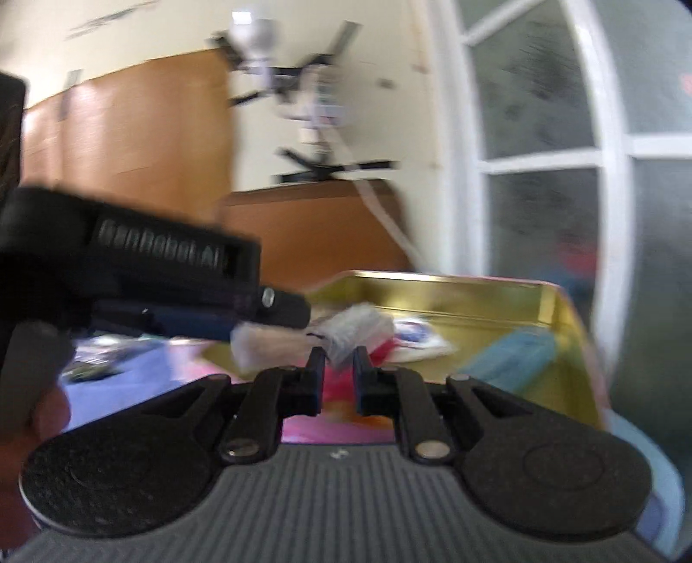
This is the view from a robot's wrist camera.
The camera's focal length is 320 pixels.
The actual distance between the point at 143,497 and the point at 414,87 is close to 74.2 centimeters.
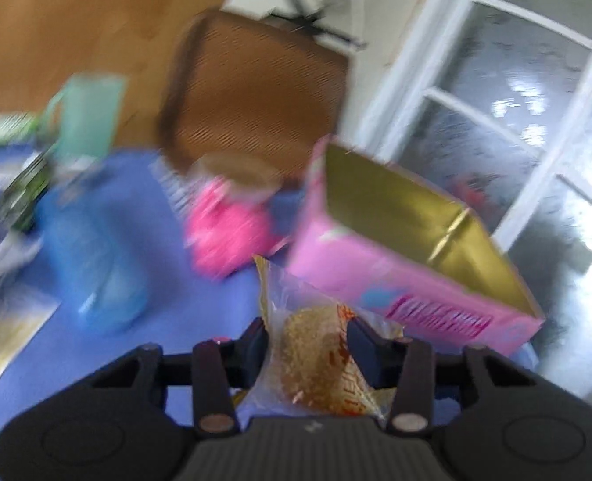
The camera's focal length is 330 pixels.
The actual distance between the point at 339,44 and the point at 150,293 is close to 57.9 centimeters.
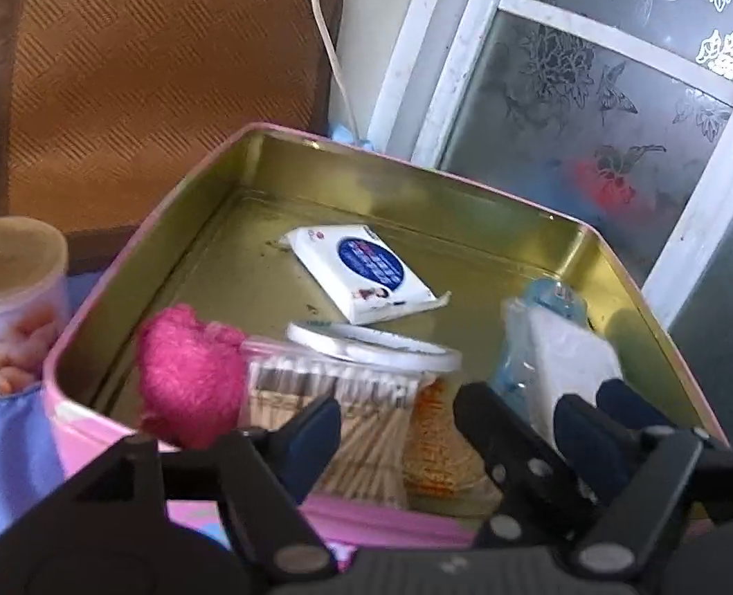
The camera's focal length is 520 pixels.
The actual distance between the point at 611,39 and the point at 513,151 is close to 17.1 centimeters.
